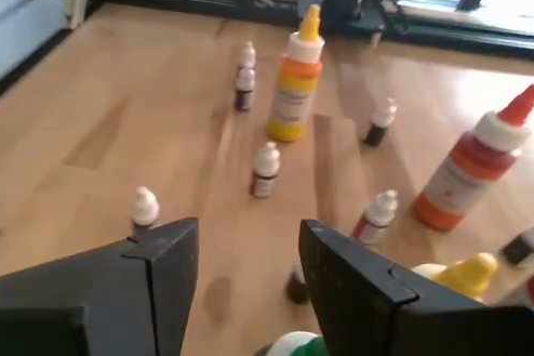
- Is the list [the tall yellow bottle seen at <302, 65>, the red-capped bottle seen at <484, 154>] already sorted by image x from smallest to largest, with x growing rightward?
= yes
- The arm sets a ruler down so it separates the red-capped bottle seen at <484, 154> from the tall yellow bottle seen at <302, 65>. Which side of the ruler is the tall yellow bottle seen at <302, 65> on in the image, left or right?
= left
